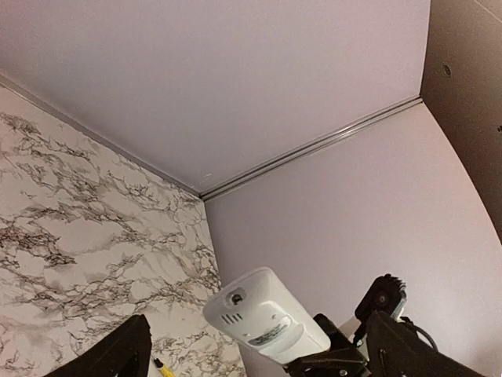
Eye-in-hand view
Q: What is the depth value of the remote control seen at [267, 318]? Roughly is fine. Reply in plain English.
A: That's 5 in.
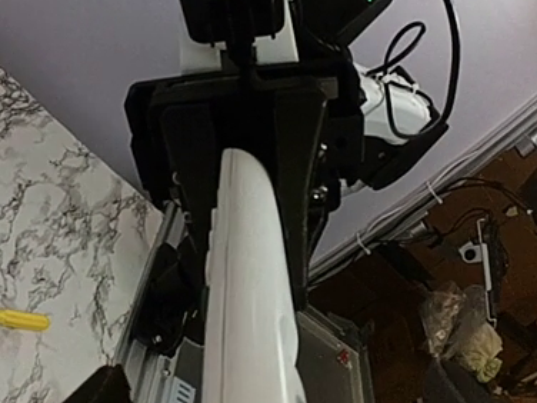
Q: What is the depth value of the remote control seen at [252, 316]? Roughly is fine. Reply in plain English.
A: That's 4 in.
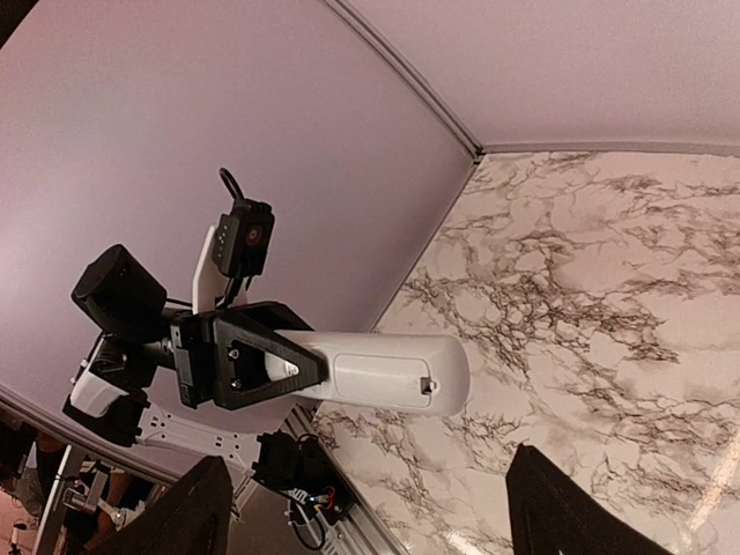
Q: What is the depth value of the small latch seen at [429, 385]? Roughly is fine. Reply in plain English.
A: That's 8 in.
